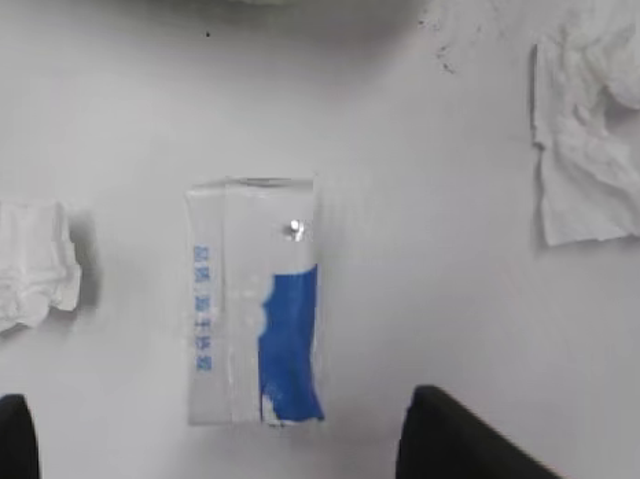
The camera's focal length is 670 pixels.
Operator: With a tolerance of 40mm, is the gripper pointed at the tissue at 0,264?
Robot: no
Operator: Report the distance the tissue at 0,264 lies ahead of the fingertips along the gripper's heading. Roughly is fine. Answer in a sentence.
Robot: It's 134mm.
